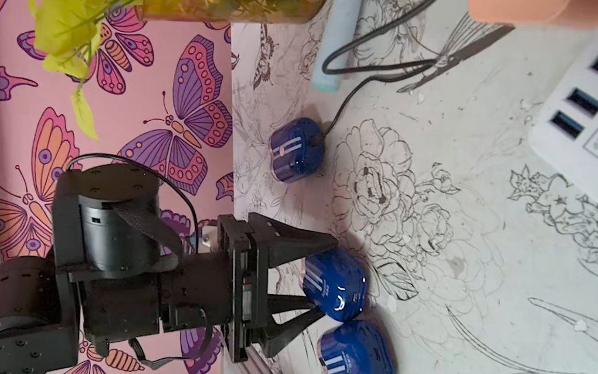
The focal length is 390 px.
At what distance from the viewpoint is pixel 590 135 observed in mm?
165

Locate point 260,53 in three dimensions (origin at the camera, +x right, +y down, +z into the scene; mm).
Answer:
(-56, -165, 528)

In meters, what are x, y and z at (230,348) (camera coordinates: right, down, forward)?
(-0.059, 0.126, 0.322)

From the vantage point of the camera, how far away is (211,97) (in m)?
0.719

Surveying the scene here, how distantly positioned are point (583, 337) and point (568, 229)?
0.046 metres

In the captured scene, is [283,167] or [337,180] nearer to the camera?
[337,180]

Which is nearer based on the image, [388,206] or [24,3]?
[388,206]

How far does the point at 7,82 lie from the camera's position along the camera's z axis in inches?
22.47

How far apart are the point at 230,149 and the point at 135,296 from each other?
0.496 m

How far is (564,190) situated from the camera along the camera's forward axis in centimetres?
20.4

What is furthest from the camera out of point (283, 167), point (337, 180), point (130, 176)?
point (283, 167)

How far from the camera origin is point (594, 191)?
0.164 m

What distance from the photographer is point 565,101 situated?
6.76 inches

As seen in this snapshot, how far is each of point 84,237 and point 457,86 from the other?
0.251 meters

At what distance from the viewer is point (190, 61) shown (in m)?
0.696

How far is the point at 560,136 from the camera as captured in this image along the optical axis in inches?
6.84

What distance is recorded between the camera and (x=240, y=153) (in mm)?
620

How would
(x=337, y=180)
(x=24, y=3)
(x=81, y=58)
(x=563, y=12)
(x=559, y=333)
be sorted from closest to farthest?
(x=563, y=12), (x=559, y=333), (x=81, y=58), (x=337, y=180), (x=24, y=3)

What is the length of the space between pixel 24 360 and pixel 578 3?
337mm

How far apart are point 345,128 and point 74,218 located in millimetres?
230

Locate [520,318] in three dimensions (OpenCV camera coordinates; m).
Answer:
(0.114, 0.065, 0.225)

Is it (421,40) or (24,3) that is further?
(24,3)

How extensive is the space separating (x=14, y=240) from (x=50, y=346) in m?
0.472
